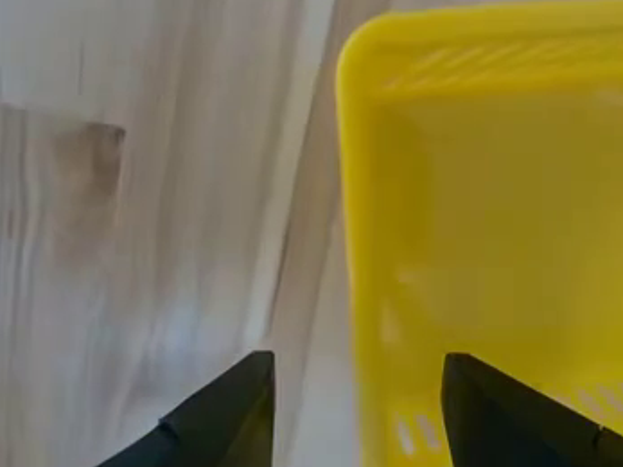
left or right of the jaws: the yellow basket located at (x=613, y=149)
right

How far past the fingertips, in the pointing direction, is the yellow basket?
0.064 m

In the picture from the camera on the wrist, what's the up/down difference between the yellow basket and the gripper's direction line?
up by 0.035 m

